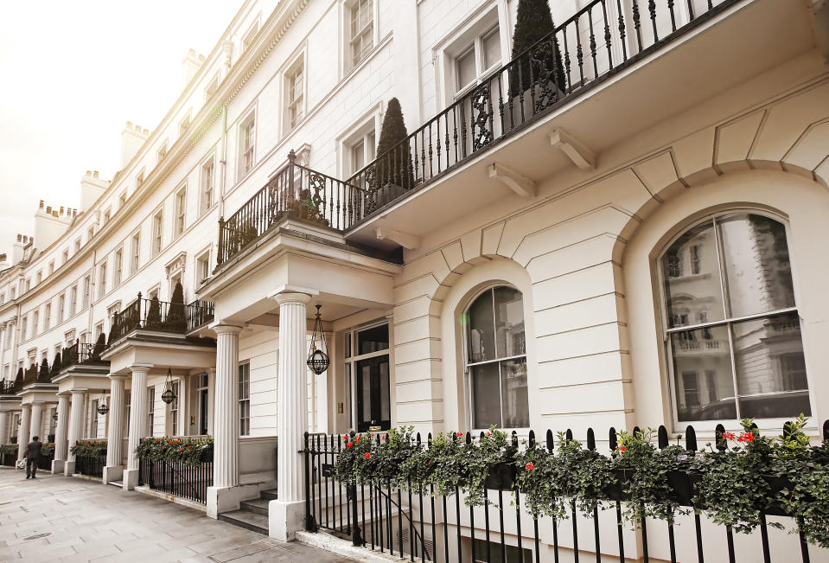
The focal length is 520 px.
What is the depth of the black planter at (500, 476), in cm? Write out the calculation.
Endpoints: (486, 480), (515, 480)
Physical span ≈ 25.2 cm
Span in the image = 515 − 486 = 29 px
Depth = focal length × physical span ÷ span in the image = 520 × 25.2 ÷ 29 = 451.9 cm
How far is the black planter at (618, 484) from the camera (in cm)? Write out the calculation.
Endpoints: (620, 469), (620, 501)
Physical span ≈ 22.1 cm
Span in the image = 501 − 469 = 32 px
Depth = focal length × physical span ÷ span in the image = 520 × 22.1 ÷ 32 = 359.1 cm
